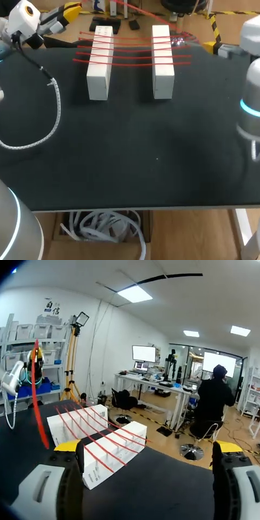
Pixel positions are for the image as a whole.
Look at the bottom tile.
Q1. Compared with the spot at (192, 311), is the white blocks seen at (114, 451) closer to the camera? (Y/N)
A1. Y

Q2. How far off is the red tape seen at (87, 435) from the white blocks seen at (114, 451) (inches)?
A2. 4.0 in

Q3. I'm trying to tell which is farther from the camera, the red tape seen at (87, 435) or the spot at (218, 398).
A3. the spot at (218, 398)

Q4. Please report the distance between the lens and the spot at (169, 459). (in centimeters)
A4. 36.1 cm

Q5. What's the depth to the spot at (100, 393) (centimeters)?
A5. 314.3 cm

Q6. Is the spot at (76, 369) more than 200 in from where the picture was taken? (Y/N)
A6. N

